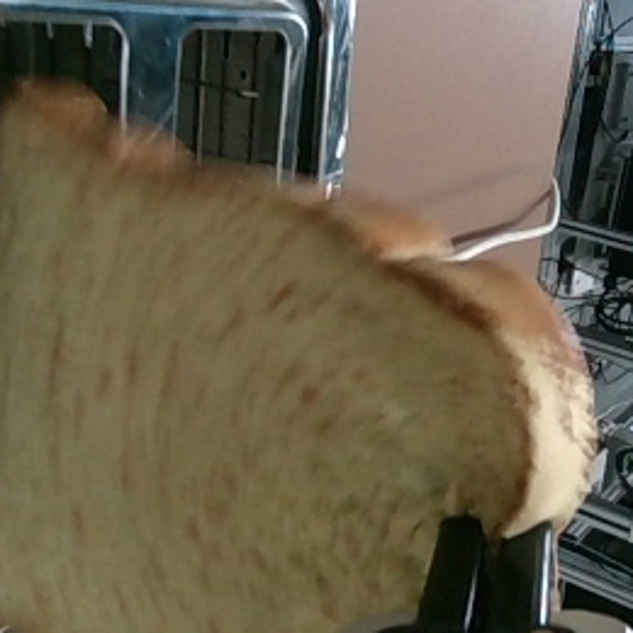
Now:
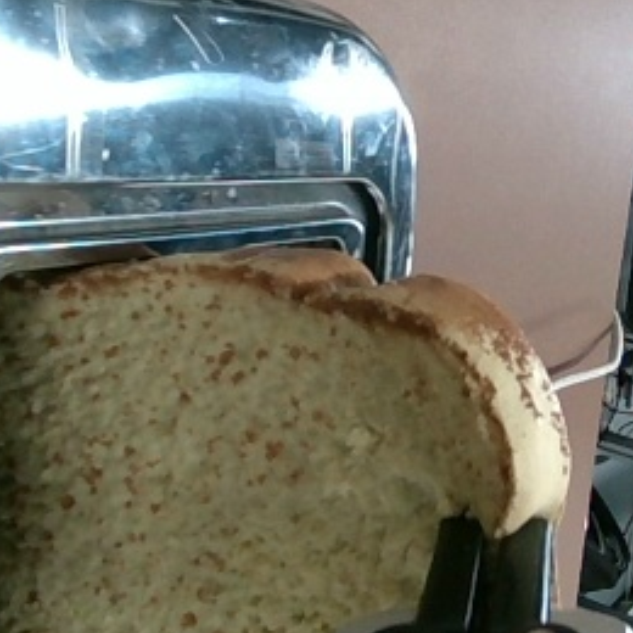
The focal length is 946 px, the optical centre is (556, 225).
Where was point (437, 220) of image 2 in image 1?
[379, 65]
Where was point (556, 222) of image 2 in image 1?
[497, 85]
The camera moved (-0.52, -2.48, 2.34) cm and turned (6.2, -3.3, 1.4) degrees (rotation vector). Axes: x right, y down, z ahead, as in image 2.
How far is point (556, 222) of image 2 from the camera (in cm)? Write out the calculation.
In image 1: (497, 85)
Lens distortion: small
With the camera's turn undone = (497, 85) rotated by (-6.2, 3.3, -1.4) degrees = (550, 189)
Parallax in y = 189 - 222 = -33 px
Pixels from centre = 189 - 225 = -36 px
Depth = (focal length · move down - pixels from centre · move ahead) / parallax = (946 · (-2.48) - (-36) · 2.34) / (-33) = (-2346.08 - (-84.24)) / (-33) = -2261.84 / (-33) = 68.5 cm
